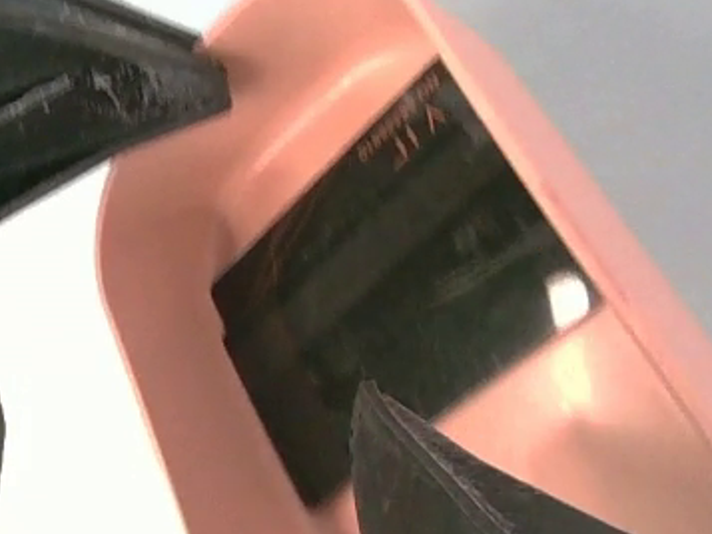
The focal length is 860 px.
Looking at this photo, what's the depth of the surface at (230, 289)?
22.3 centimetres
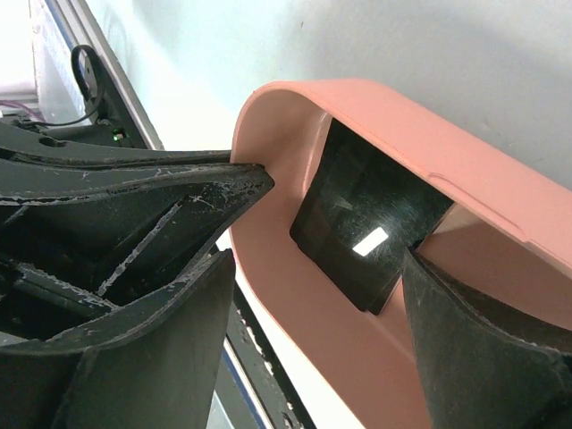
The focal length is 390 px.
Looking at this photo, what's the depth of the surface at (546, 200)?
8.5 centimetres
